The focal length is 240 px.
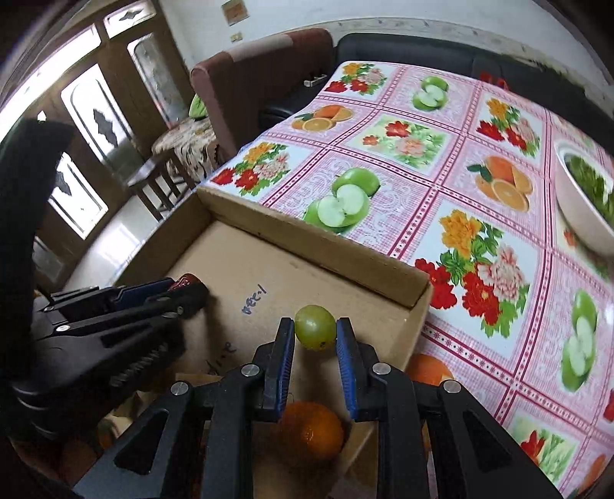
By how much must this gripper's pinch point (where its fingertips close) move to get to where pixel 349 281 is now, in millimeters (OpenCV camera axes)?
(23, -25, 24)

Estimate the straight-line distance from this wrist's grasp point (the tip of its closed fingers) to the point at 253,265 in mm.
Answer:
74

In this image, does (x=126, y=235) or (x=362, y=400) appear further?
(x=126, y=235)

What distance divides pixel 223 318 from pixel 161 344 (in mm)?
80

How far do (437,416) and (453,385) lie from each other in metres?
0.012

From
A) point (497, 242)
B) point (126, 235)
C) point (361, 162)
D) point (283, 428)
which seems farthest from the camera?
point (126, 235)

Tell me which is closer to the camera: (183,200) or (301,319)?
(301,319)

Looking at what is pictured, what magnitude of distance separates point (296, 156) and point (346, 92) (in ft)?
0.562

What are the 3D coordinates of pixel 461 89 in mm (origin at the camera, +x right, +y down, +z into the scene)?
(216, -255, 220)

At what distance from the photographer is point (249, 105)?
3.303 ft

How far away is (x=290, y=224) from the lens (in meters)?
0.144

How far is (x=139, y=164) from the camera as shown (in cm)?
210.6

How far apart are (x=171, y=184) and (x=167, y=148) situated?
0.353 m

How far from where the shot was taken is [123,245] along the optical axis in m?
1.661

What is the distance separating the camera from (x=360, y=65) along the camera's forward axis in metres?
0.293

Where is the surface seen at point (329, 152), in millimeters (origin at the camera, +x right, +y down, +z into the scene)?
(17, -121, 236)

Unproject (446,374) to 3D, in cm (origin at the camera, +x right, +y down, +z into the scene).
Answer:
(7.8, 6.5, 11.2)

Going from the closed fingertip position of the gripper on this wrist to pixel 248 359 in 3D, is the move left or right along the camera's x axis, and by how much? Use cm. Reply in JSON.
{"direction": "left", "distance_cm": 4.1}

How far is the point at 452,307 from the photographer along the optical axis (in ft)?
0.434

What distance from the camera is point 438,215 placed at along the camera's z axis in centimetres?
17.0

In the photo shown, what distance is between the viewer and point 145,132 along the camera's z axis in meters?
1.945

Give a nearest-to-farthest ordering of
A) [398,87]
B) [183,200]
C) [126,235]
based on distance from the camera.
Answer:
1. [183,200]
2. [398,87]
3. [126,235]

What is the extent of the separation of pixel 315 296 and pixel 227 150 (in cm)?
133.0

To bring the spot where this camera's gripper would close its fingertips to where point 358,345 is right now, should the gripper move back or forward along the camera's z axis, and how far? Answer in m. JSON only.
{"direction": "back", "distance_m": 0.035}

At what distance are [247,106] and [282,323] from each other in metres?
1.280

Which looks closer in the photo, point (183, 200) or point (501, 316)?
point (501, 316)

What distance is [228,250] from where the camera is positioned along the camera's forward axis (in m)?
0.187
